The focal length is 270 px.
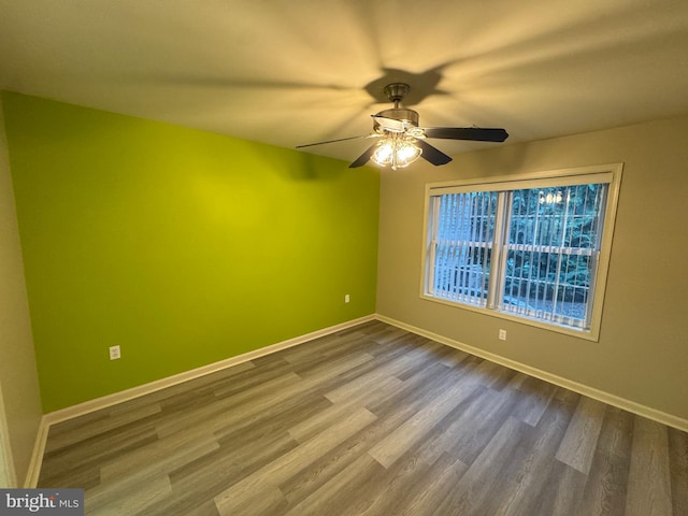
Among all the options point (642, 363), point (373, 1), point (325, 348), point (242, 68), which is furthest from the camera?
point (325, 348)

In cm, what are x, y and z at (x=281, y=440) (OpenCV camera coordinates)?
(-44, 127, 189)

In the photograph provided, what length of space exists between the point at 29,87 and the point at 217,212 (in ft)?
4.42

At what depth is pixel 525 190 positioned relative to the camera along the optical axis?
2807 mm

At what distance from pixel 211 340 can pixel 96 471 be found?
1.19 m

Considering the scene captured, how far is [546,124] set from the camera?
2.24 meters

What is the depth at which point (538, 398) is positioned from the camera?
2404 mm

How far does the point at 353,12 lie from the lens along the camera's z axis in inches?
43.5

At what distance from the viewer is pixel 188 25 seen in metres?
1.17

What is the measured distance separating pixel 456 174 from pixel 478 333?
1.90 metres

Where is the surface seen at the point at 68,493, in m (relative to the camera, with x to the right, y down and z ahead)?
(-1.48, 1.26, 1.45)

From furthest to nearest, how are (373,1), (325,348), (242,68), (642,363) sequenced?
(325,348) → (642,363) → (242,68) → (373,1)

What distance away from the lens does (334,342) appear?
3.46 m

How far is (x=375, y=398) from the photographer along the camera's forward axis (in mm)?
2365

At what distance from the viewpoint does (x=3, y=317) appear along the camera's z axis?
1374 millimetres

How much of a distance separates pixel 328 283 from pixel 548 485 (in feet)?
8.83

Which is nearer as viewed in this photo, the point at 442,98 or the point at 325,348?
the point at 442,98

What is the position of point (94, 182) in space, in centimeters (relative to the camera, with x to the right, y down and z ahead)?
(-187, -57, 203)

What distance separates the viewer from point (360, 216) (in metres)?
3.88

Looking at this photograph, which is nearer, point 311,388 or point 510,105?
point 510,105

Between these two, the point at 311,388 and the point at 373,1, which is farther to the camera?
the point at 311,388

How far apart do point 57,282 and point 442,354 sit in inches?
141

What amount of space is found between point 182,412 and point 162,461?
48 centimetres
